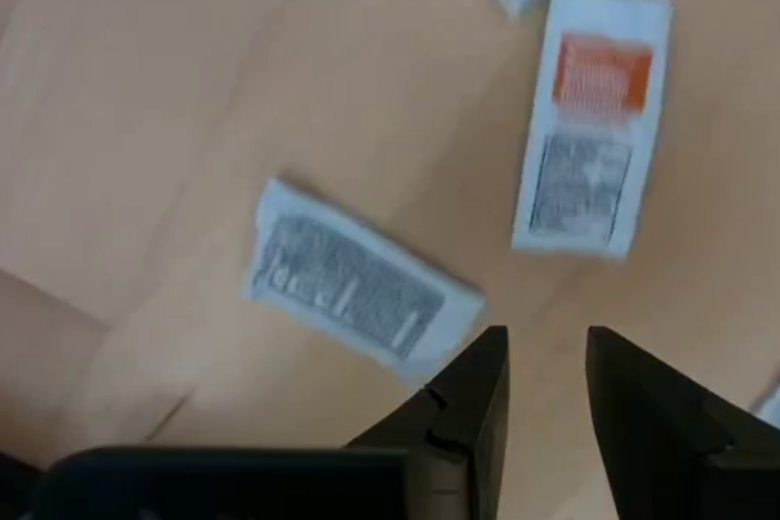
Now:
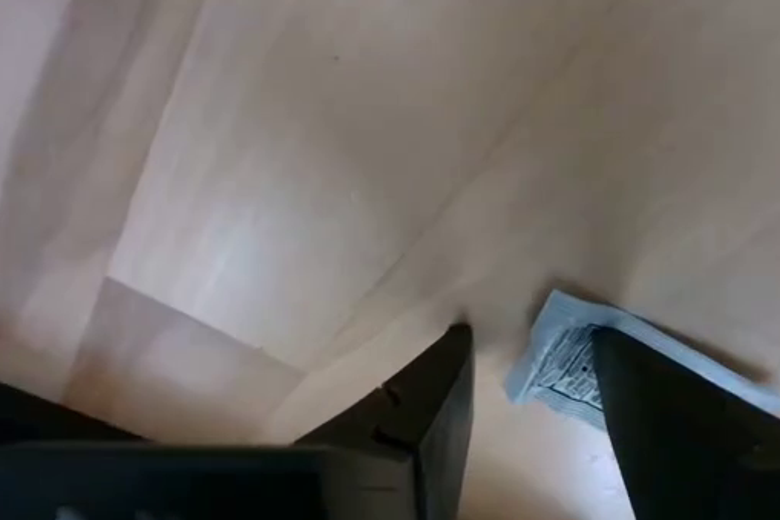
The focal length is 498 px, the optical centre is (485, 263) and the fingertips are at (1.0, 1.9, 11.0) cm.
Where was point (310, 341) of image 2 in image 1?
[111, 290]
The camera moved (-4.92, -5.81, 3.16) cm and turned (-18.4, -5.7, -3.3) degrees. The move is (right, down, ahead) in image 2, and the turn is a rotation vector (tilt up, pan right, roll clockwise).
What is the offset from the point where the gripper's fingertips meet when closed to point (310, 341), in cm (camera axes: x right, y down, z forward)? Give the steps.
Same point in image 1: (111, 290)
Lens distortion: small
Without the rotation = (111, 290) rotated by (18.4, 5.7, 3.3) degrees = (174, 110)
Disparity in y = 110 − 341 = -231 px
Pixels from centre = 110 − 263 = -153 px
Depth = (focal length × move down − pixels from centre × move ahead) / disparity = (498 × (-5.81) − (-153) × 3.16) / (-231) = (-2893.38 − (-483.48)) / (-231) = -2409.9 / (-231) = 10.4 cm
Right of the camera = (x − centre x) × depth / focal length = (310 − 485) × 10.4 / 498 = -3.7 cm
Down from the camera = (y − centre y) × depth / focal length = (341 − 263) × 10.4 / 498 = 1.6 cm
From the fingertips = (right, down, depth) − fingertips = (-3.7, 1.6, 10.4) − (1.0, 1.9, 11.0) = (-4.7, -0.3, -0.6) cm
If I closed now, would that point be between the fingertips? maybe
